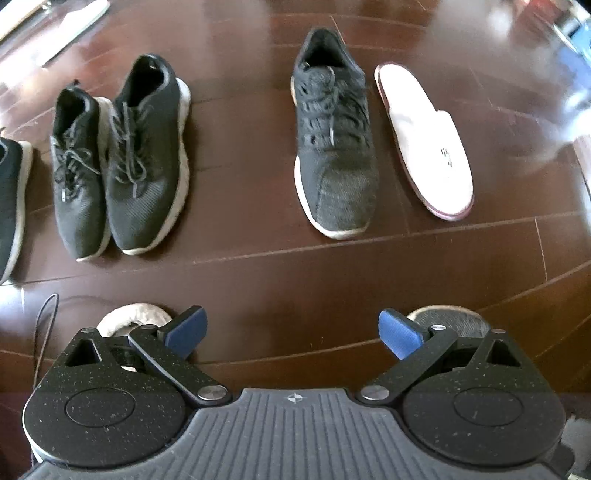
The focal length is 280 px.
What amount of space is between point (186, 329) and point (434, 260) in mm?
330

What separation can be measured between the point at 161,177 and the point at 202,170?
0.205ft

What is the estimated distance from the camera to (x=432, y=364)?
2.76 inches

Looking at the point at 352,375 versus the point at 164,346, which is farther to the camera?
the point at 352,375

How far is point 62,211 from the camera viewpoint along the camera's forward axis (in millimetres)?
269

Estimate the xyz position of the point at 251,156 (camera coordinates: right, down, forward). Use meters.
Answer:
(-0.058, -0.120, 0.346)

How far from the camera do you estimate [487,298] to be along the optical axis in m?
0.337

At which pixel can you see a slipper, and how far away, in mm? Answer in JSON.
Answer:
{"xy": [428, 140], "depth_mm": 325}

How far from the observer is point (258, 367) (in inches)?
11.98

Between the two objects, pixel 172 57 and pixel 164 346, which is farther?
pixel 172 57

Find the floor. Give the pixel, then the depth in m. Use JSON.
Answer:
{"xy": [258, 273], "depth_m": 0.323}

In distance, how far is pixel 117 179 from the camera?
27.8cm

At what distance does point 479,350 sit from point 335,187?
249 mm

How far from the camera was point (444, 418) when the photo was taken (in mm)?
48

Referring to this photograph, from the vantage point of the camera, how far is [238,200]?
33.6 centimetres

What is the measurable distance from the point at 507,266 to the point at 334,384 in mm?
324

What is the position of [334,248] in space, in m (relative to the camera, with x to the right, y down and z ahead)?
(0.046, 0.000, 0.336)

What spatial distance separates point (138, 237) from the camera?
282 mm

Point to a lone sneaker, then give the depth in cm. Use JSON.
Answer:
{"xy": [334, 147], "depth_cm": 28.8}
